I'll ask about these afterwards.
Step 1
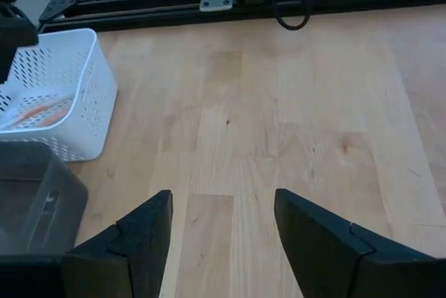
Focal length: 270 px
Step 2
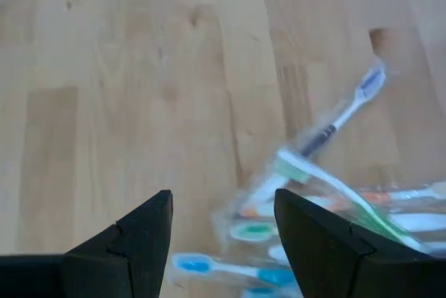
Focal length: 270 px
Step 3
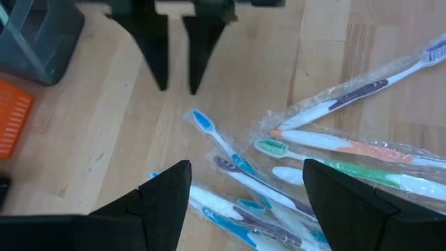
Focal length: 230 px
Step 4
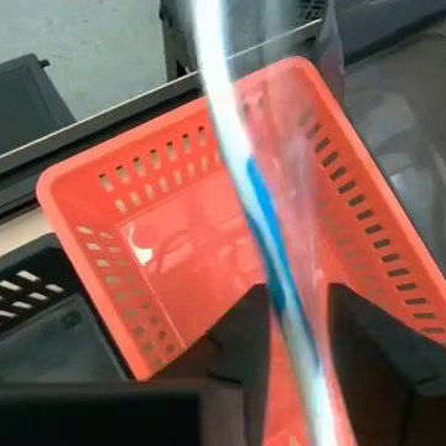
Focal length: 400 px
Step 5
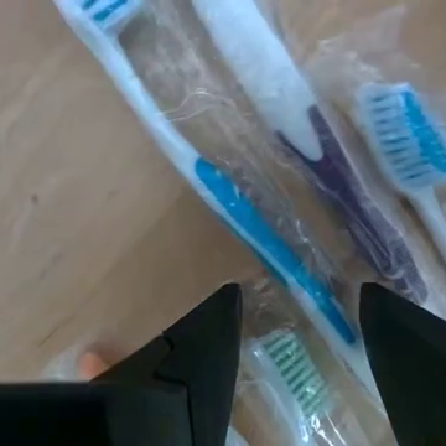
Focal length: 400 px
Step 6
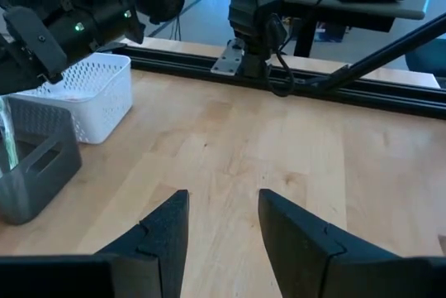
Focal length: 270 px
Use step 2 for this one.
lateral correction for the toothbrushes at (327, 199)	right
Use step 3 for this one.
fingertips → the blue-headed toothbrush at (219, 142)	12.8 cm
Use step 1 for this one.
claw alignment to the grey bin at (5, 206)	24.5 cm to the left, then 11.8 cm down
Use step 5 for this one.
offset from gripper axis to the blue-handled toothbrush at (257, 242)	1.1 cm to the left, then 1.7 cm up
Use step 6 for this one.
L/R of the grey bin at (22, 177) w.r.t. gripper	left
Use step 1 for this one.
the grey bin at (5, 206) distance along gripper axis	18.4 cm
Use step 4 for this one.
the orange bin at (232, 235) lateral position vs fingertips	2.4 cm to the left
